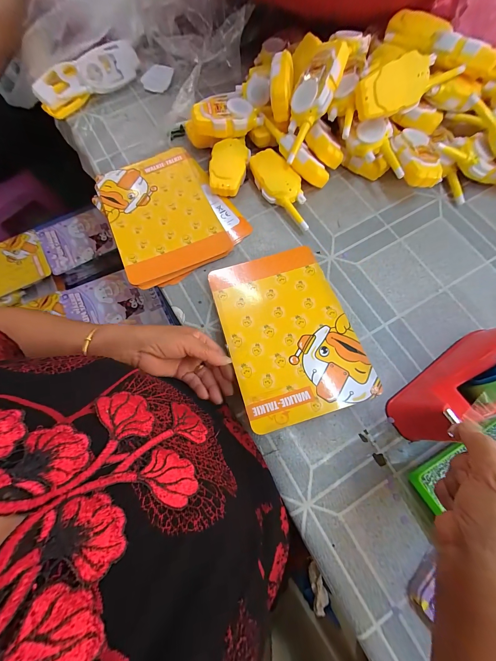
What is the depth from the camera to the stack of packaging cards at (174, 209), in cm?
44.8
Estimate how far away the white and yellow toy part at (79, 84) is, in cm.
53.6
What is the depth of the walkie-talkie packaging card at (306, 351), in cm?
35.9
